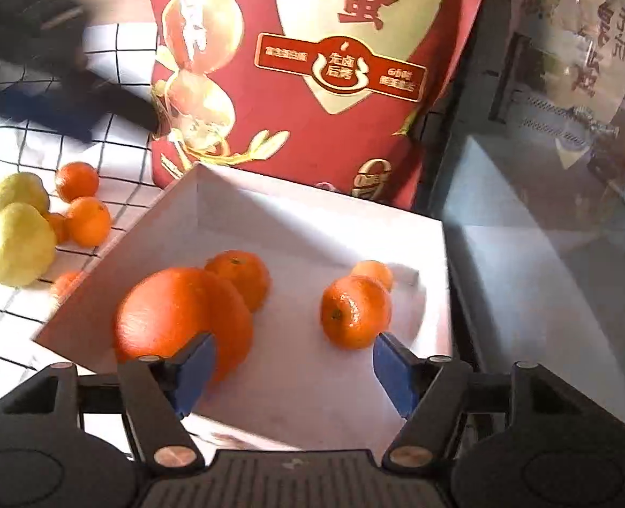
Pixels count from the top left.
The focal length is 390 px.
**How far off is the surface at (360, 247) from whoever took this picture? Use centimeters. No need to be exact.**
31

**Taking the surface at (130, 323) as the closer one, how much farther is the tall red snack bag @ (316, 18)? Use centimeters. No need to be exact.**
5

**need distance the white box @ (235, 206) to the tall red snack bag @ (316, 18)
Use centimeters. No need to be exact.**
15

